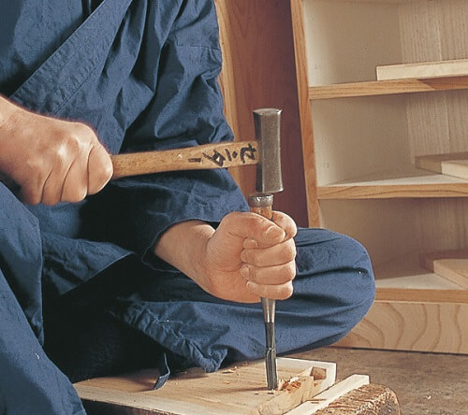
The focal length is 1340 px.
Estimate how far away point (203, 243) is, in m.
1.332
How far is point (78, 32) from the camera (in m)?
1.352
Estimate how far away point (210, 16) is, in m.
1.510
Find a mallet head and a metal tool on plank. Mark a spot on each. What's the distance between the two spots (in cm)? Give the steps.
Mallet head: at (269, 150), depth ≈ 125.8 cm
Metal tool on plank: at (265, 209), depth ≈ 123.1 cm
Offset in the image plane ≈ 5.6 cm
Depth offset = 125.8 − 123.1 = 2.7 cm
Straight-line distance = √(offset in the image plane² + depth offset²) = √(5.6² + 2.7²) = 6.2 cm
